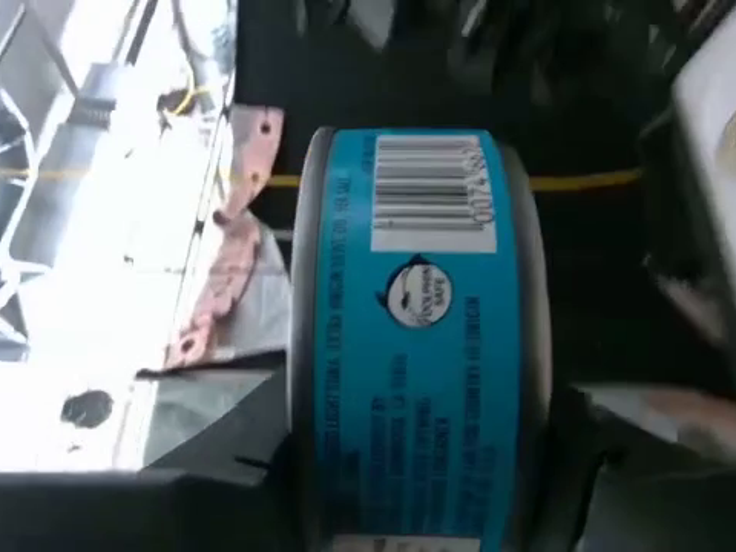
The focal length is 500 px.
Compute the depth of the point at <77, 295> in camera coordinates. In cm, please.
Approx. 163 centimetres.
Compared with the point at <209, 448>, is the point at <140, 108> closer to the camera? Reply YES or NO.
NO.
Find the distance between the point at <77, 295> and the point at <344, 491>. In cm, please.
Approx. 183 centimetres.
Would you say the point at <207, 230> lies more than 280 centimetres from where the camera is? Reply YES or NO.
NO.
Which sits in front relative to the camera, the point at <344, 491> or the point at <247, 146>?
The point at <344, 491>.
Estimate how far the point at <209, 448> lies from the point at <140, 108> in the physical scene. In cm, please.
Approx. 226 centimetres.
Give me the direct distance from the point at <229, 246> to the point at <207, 230>. In cm, please.
Approx. 11 centimetres.
Can you tell how far the point at <229, 246> is from the camera, in cm?
Approx. 166 centimetres.
